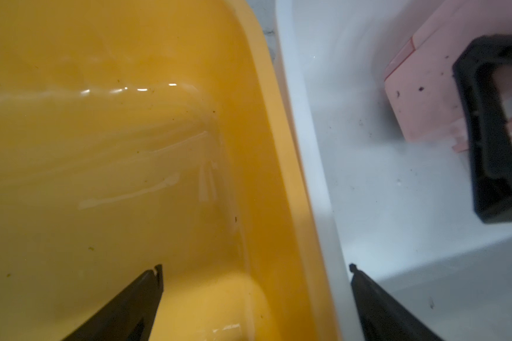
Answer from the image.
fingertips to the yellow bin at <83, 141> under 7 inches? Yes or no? Yes.
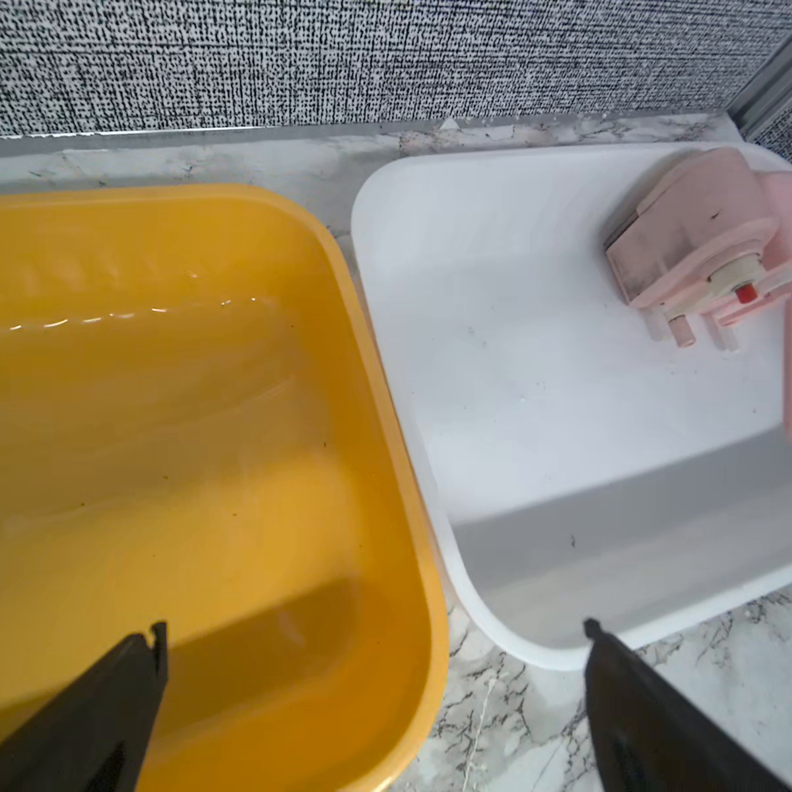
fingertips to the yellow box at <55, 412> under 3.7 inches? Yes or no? No.
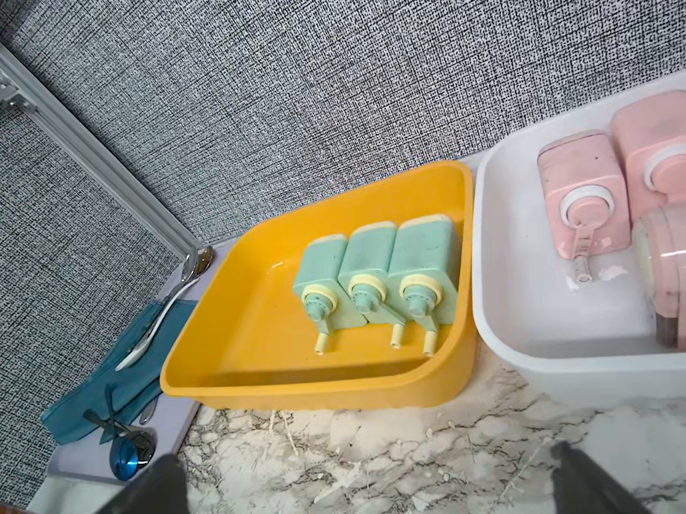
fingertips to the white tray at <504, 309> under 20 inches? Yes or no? Yes.
